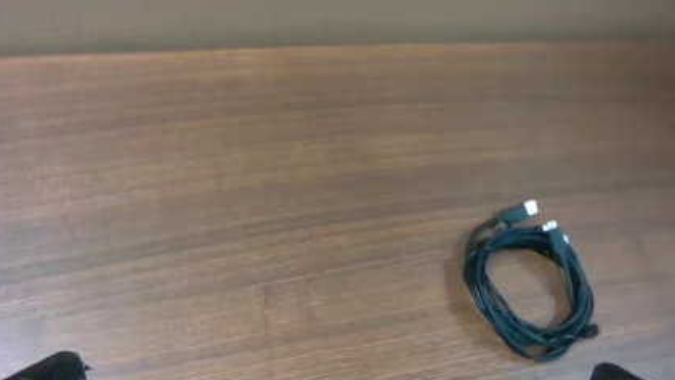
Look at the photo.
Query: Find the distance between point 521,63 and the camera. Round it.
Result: 0.64 m.
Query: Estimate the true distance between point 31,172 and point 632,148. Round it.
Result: 0.62 m.
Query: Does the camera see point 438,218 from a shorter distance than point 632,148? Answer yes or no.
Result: Yes.
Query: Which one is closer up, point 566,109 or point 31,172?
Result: Point 31,172.
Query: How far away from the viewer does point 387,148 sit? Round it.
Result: 0.53 m.
